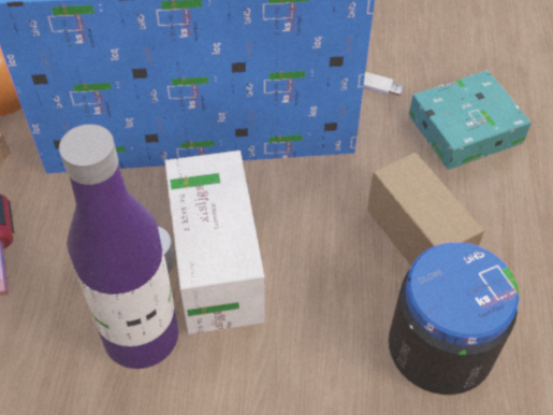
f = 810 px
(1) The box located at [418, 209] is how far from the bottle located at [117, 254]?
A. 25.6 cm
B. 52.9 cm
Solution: A. 25.6 cm
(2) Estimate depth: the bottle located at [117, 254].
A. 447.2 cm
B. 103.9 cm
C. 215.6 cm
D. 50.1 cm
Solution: D. 50.1 cm
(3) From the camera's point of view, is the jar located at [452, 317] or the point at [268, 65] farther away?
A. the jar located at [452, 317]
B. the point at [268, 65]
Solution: B. the point at [268, 65]
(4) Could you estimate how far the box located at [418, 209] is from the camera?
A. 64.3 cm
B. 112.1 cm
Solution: A. 64.3 cm
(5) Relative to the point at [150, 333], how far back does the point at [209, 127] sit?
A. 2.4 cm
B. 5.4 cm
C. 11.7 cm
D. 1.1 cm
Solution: C. 11.7 cm
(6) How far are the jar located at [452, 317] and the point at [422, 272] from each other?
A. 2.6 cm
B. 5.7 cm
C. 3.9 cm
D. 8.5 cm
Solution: C. 3.9 cm
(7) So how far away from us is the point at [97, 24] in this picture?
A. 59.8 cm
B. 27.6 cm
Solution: A. 59.8 cm
